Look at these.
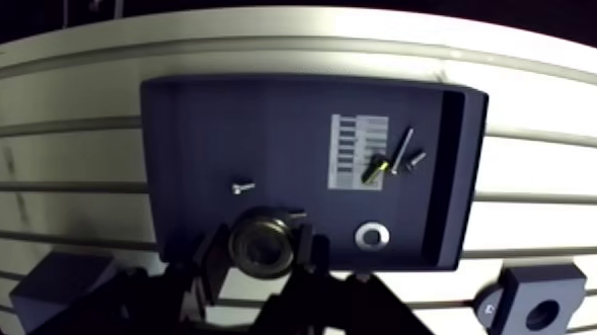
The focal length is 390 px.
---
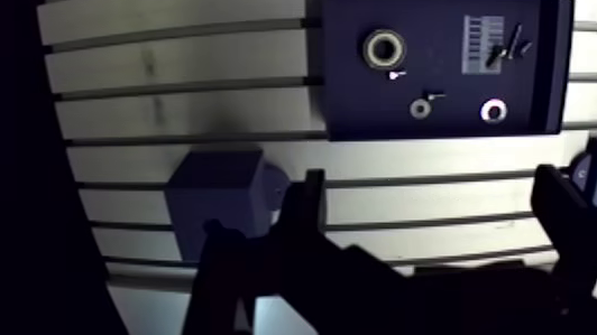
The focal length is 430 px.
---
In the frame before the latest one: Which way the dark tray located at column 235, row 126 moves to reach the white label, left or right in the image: right.
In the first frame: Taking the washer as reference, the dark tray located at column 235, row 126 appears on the left side in the photo.
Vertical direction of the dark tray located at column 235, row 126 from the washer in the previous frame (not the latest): up
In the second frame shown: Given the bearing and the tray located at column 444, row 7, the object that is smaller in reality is the bearing.
